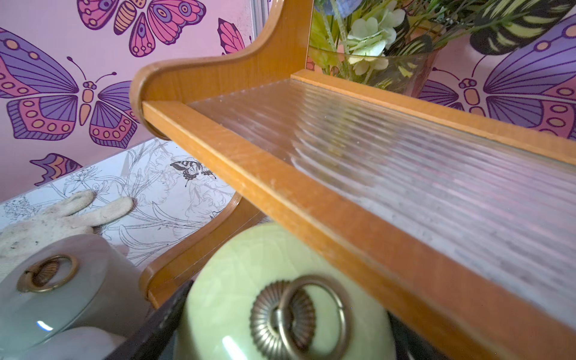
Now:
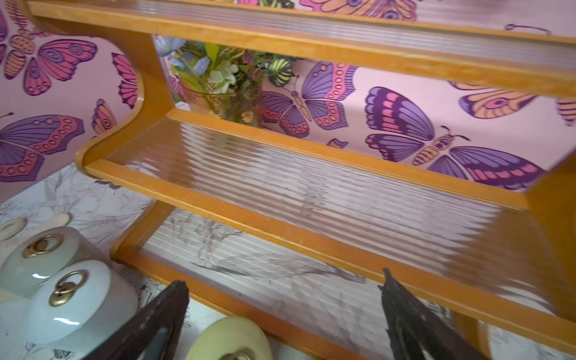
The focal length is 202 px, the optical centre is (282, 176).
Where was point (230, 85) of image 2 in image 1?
[384, 48]
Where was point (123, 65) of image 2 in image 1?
[227, 35]
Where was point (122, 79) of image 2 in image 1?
[223, 51]
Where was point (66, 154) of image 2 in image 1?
hidden
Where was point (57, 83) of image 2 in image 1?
[161, 46]
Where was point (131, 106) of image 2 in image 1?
hidden
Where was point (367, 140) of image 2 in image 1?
out of view
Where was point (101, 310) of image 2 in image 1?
out of view
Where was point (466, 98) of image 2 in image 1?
out of view
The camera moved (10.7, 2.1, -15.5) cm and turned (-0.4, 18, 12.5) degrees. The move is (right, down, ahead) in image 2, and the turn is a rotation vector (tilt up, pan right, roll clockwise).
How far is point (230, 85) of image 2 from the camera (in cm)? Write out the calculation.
In image 1: (384, 48)
Lens distortion: small, but non-square pixels can throw off triangulation
Depth by eye ≈ 38.5 cm
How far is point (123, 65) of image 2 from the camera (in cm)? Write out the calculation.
In image 1: (227, 35)
Lens distortion: small, but non-square pixels can throw off triangulation
Depth by eye ≈ 56.9 cm
